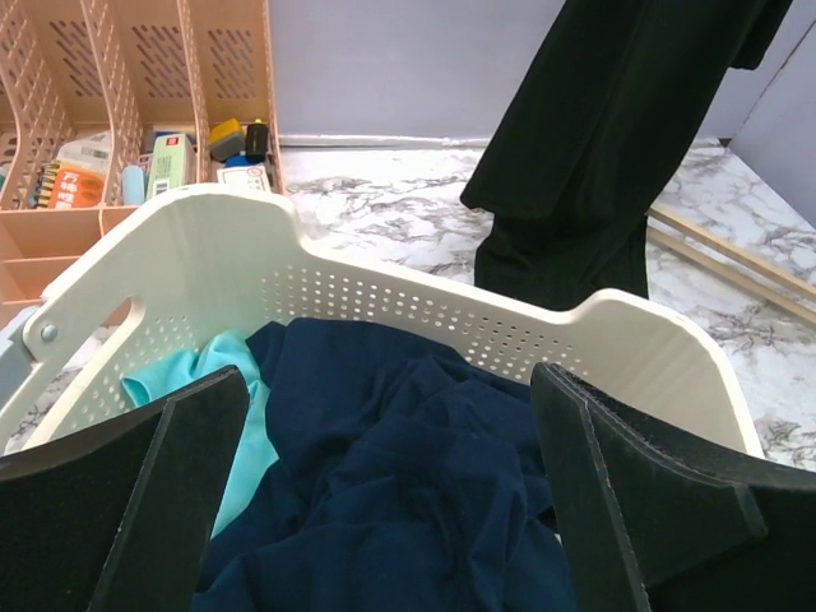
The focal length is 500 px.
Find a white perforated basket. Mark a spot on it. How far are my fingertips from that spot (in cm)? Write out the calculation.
Where the fingertips would meet: pixel (388, 374), depth ≈ 14.9 cm
White perforated basket: pixel (208, 260), depth ≈ 34.6 cm
Ahead = object depth - fingertip depth = 34.6 - 14.9 = 19.7 cm
Right of the fingertips ≈ -13.5 cm
Down from the fingertips ≈ -5.5 cm
Total distance = sqrt(ahead^2 + right^2 + down^2) = sqrt(19.7^2 + (-13.5)^2 + (-5.5)^2) = 24.5 cm
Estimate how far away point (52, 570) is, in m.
0.068
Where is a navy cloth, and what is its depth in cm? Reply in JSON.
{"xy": [403, 500], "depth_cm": 27.5}
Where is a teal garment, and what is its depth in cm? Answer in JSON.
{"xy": [176, 370], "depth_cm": 35.4}
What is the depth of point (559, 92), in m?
0.366
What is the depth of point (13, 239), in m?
0.434
